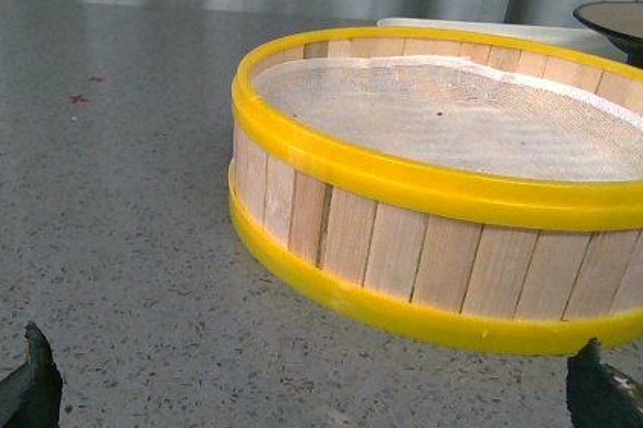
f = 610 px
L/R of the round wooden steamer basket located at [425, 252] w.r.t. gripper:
Right.
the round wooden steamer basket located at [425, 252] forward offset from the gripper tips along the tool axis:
10.1 centimetres.
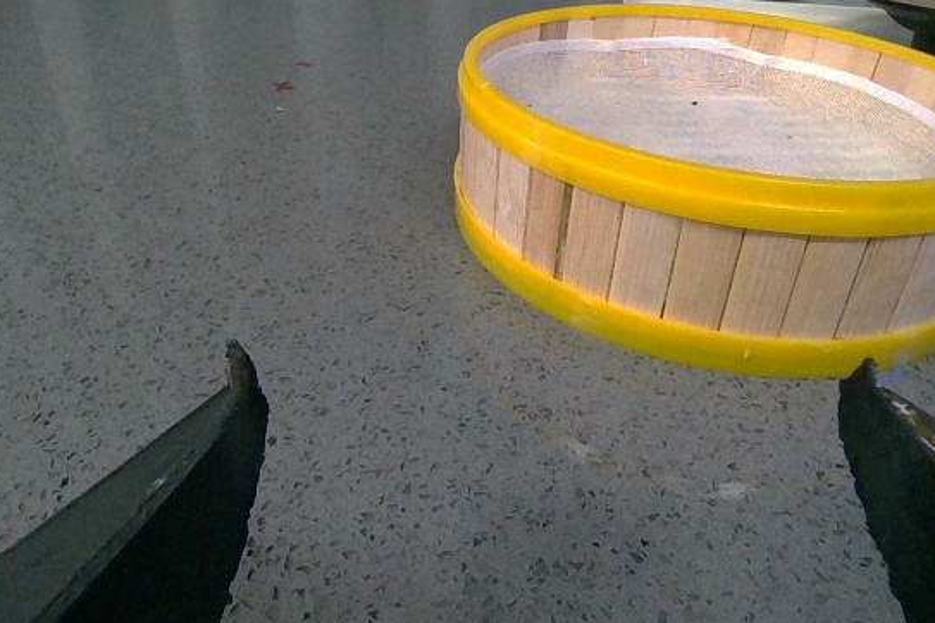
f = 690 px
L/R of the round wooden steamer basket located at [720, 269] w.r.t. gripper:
Right.
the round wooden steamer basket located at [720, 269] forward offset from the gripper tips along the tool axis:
9.5 centimetres.
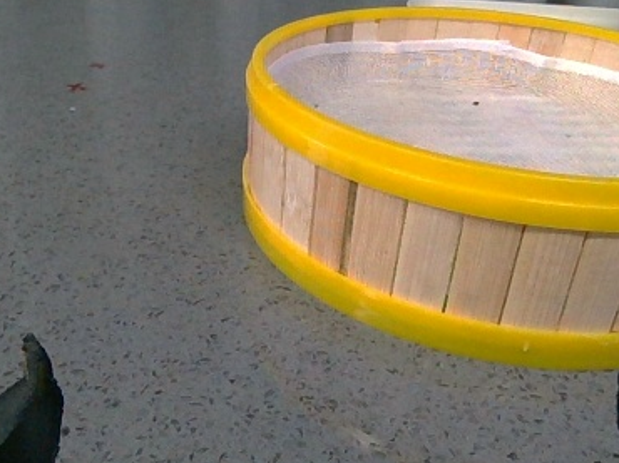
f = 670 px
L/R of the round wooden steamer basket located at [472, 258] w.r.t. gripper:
Right.
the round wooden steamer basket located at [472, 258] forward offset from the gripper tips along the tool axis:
9.8 centimetres.
